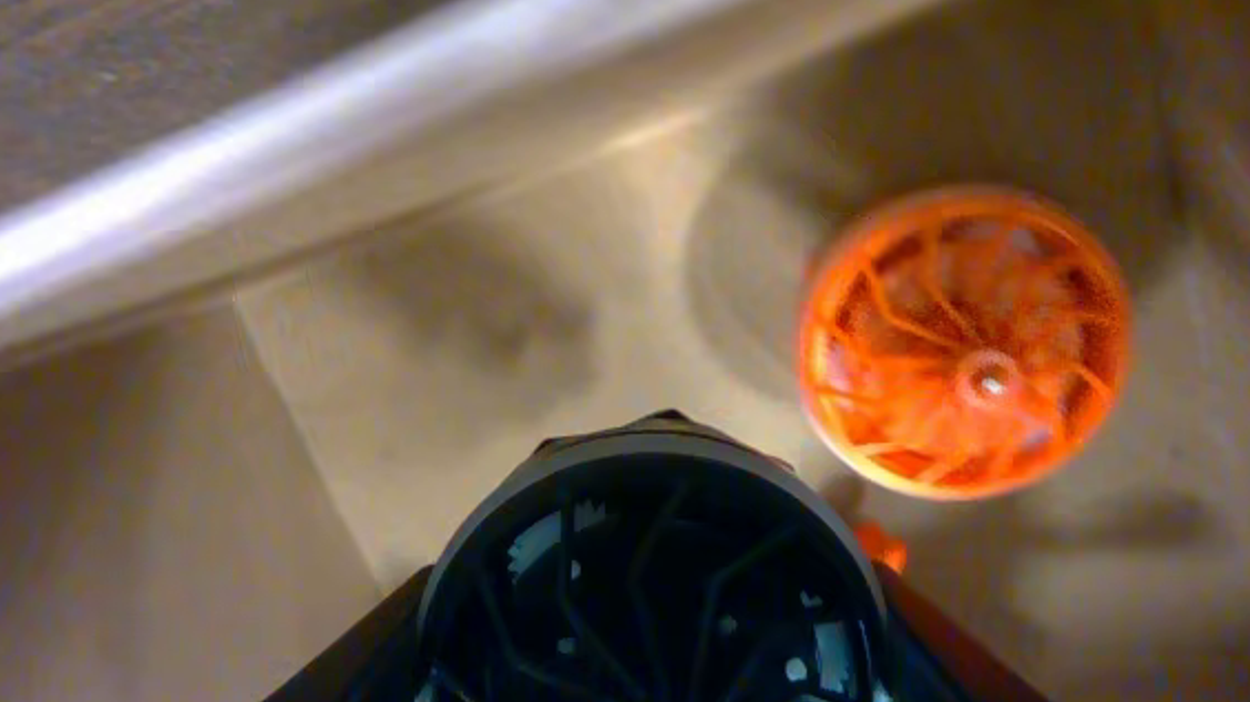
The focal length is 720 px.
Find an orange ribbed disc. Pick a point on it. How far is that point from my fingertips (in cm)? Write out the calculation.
Where the fingertips would meet: pixel (654, 601), depth ≈ 9.5 cm
Orange ribbed disc: pixel (965, 319), depth ≈ 11.0 cm
Ahead = object depth − fingertip depth = 11.0 − 9.5 = 1.5 cm
Right of the fingertips ≈ 4.7 cm
Down from the fingertips ≈ -3.8 cm
Straight-line distance = √(ahead² + right² + down²) = √(1.5² + 4.7² + (-3.8)²) = 6.2 cm
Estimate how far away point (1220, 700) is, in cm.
15.1
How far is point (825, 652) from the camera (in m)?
0.08
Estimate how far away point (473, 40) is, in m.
0.14
